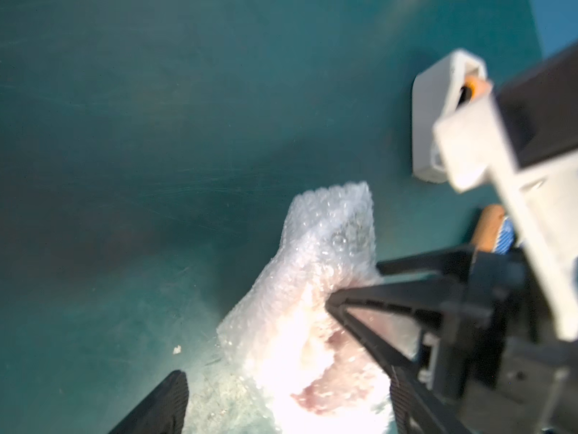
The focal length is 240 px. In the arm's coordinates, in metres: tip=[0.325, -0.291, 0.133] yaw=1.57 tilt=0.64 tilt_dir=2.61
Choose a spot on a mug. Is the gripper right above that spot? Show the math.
Mug: at (321, 391)
Spot straight below the gripper: (241, 298)
Error right in the picture ~ 0.042 m
Error up in the picture ~ -0.046 m
Picture right, in the arm's axes = (cos(yaw), sin(yaw)) = (cos(1.57), sin(1.57)) = (0.001, 1.000)
Picture up, in the arm's axes = (-sin(yaw), cos(yaw)) = (-1.000, 0.001)
Move = error right * picture right + error up * picture up = 0.042 * (0.001, 1.000) + (-0.046) * (-1.000, 0.001) = (0.046, 0.042) m
Target = tip + move = (0.325, -0.291) + (0.046, 0.042) = (0.371, -0.249) m
Length of the move = sqrt(0.046**2 + 0.042**2) = 0.062 m
Lined up (within 0.02 m)? 0.062 >= 0.02, so no
